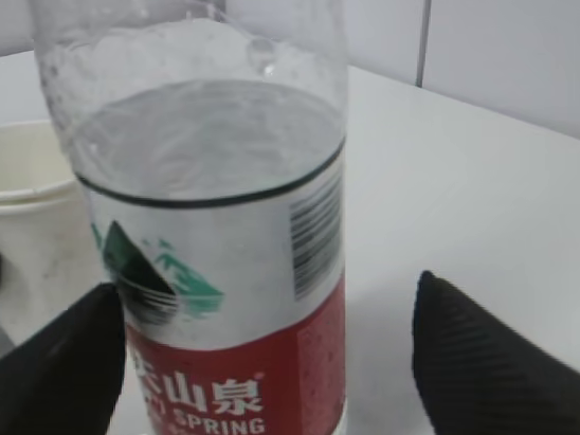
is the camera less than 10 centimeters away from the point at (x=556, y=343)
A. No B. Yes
A
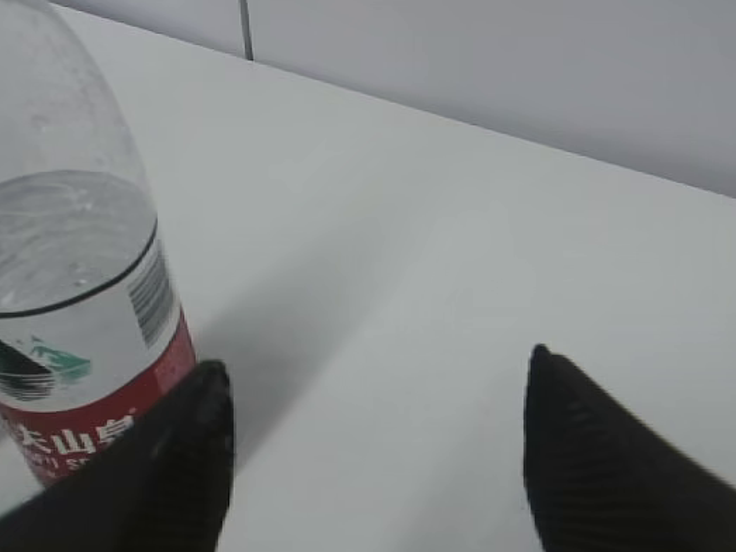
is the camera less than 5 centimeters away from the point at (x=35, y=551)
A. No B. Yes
A
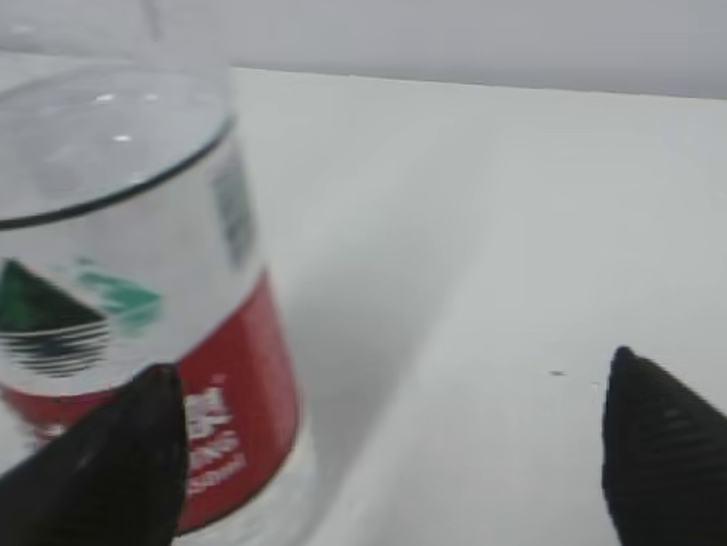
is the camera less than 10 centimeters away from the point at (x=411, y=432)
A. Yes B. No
B
